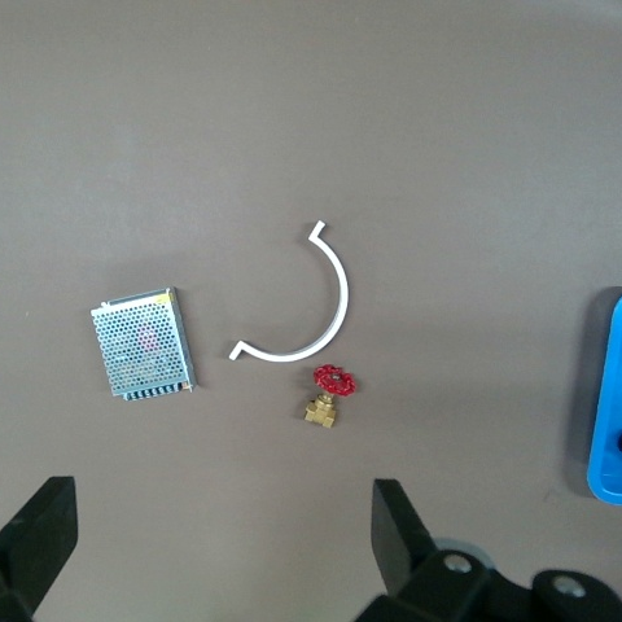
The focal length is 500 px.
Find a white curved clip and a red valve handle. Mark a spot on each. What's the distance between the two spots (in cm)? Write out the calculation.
White curved clip: pixel (312, 349), depth ≈ 61.3 cm
Red valve handle: pixel (338, 382), depth ≈ 59.7 cm
Offset in the image plane ≈ 4.9 cm
Depth offset = 61.3 - 59.7 = 1.6 cm
Straight-line distance = √(offset in the image plane² + depth offset²) = √(4.9² + 1.6²) = 5.2 cm
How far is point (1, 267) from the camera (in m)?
0.646
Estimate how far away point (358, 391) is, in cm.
63.3
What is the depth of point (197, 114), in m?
0.607
